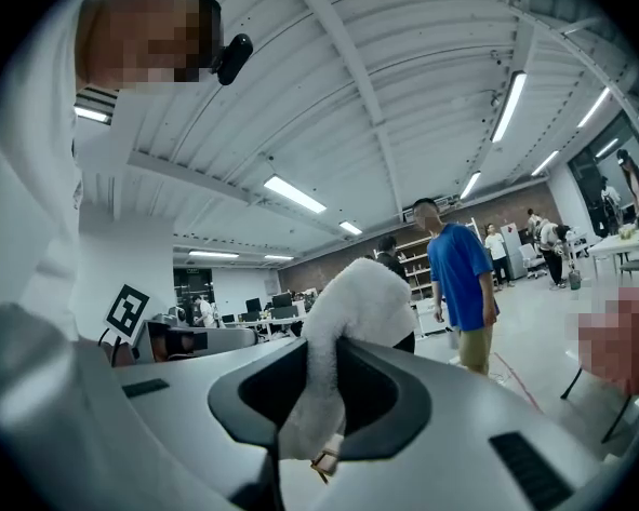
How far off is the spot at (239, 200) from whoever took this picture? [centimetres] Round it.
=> 215cm
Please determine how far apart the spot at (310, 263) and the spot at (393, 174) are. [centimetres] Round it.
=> 362cm
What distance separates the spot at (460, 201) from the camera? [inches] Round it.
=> 137in
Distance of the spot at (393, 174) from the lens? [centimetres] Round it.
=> 228cm
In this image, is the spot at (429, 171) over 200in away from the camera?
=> No
